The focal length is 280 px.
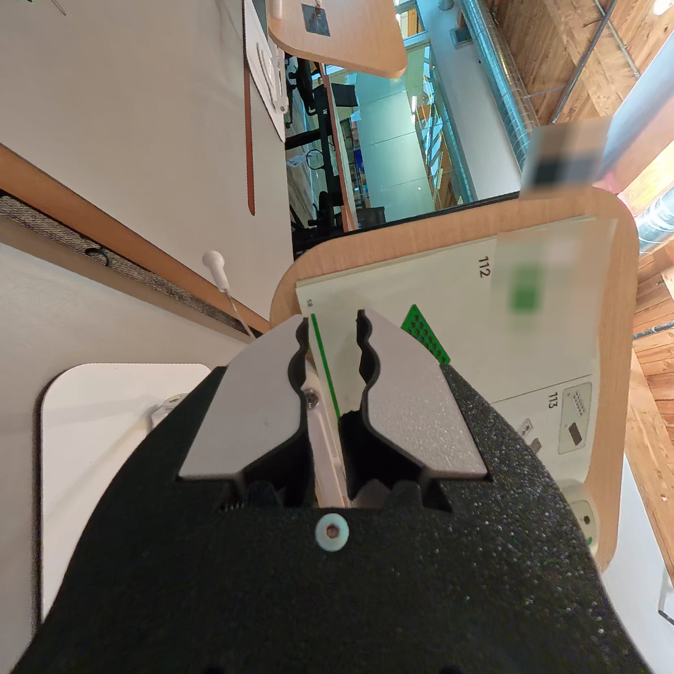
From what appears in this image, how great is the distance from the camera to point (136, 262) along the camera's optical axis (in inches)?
9.18

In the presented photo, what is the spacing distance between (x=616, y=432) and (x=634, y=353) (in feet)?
13.65

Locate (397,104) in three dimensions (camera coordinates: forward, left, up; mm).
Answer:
(4806, -1023, 3946)

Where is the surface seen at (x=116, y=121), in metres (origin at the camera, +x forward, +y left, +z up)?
(0.202, 0.158, 0.154)

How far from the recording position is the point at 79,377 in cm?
19.2

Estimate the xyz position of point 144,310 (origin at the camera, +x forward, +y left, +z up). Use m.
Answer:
(0.257, 0.175, 0.024)

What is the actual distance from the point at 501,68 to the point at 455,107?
1108mm

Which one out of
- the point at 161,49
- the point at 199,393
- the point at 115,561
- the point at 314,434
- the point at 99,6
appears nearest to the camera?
the point at 115,561

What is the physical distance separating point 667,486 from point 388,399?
4402 mm

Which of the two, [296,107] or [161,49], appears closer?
[161,49]

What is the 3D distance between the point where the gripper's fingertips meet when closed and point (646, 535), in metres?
4.41

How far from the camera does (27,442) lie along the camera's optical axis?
0.16 meters

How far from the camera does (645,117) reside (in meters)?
1.65

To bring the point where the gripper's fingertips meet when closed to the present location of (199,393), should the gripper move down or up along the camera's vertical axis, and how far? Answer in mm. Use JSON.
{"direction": "down", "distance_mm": 26}

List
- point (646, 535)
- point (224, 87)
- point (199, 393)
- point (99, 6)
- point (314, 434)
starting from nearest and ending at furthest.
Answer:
point (199, 393), point (314, 434), point (99, 6), point (224, 87), point (646, 535)

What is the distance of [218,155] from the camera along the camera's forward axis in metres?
0.34

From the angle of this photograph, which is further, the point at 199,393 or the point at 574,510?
the point at 574,510

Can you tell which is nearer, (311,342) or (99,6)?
(311,342)

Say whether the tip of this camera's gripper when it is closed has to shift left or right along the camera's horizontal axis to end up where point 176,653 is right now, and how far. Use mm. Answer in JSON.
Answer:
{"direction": "left", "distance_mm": 20}

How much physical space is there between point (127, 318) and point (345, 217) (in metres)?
1.77

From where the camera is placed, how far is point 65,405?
182mm

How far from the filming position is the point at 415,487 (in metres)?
0.06

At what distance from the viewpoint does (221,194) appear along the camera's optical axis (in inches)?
13.13

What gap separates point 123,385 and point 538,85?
232.82 inches

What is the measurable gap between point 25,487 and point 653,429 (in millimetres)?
4431

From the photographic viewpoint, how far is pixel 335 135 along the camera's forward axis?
2.06 metres

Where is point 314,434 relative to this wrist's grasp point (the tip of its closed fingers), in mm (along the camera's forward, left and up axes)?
(11, 11, -63)
